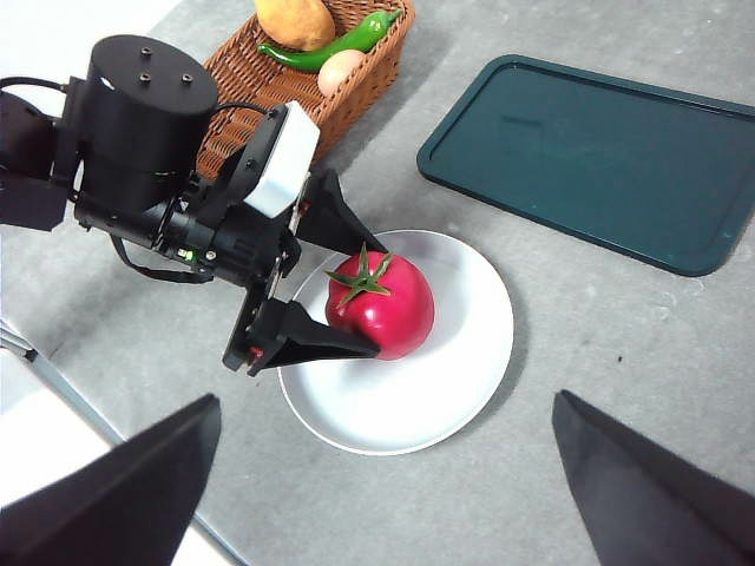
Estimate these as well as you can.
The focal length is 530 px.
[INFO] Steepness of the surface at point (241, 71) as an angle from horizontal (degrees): 74
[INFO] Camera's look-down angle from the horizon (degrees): 55
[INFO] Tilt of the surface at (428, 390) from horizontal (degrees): 1
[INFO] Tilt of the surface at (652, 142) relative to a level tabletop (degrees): 1
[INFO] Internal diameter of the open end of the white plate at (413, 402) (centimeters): 17
